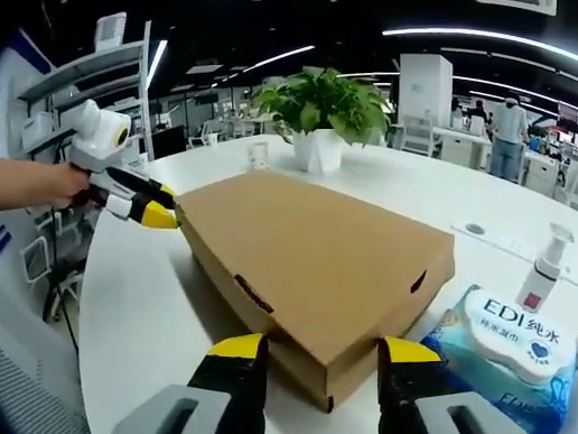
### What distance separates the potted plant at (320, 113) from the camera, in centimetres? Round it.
54 centimetres

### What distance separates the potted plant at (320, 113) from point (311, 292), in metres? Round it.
0.52 metres

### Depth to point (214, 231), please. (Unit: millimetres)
182 millimetres

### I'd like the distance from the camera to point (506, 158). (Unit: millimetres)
1632 millimetres

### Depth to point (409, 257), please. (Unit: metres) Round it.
0.13 metres

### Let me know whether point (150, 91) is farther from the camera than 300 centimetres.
yes

